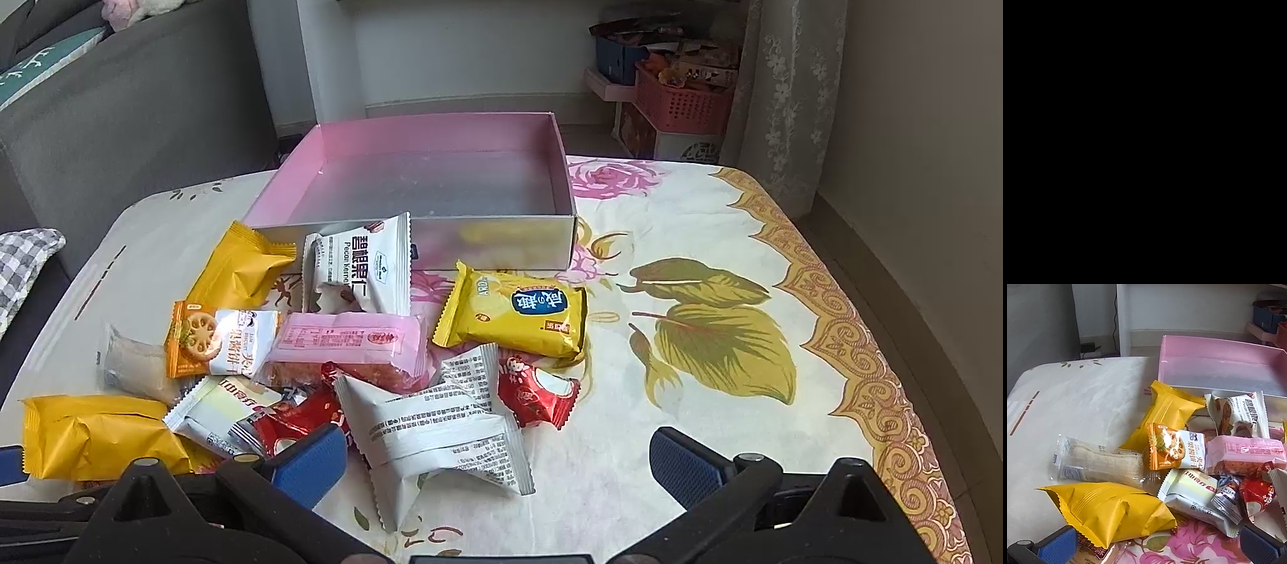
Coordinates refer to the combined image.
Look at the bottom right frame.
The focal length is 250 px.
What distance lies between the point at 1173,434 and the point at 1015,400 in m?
0.304

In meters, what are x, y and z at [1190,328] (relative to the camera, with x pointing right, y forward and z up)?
(0.225, 1.247, 0.517)

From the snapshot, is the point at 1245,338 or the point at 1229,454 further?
the point at 1245,338

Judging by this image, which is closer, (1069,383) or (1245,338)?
(1069,383)

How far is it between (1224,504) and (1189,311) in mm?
1183

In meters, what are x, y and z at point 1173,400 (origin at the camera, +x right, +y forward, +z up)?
(0.030, 0.287, 0.028)

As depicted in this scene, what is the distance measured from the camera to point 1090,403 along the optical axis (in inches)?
14.77

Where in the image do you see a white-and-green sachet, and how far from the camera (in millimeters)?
[1190,495], 225 millimeters

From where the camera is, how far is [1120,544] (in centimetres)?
20.9

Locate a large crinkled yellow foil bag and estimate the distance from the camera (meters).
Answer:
(1110, 511), 0.147 meters

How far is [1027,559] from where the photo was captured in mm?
75

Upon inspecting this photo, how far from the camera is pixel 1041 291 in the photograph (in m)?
0.677

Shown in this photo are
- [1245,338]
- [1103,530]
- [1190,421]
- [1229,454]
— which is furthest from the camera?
[1245,338]

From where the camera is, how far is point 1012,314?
537 mm

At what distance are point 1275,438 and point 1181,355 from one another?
25.8 cm

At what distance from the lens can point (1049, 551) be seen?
0.098 meters

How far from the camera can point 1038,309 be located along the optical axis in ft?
2.223

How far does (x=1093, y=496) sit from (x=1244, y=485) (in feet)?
0.503

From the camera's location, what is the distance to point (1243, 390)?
0.396m

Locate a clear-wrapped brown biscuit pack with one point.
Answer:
(1098, 556)
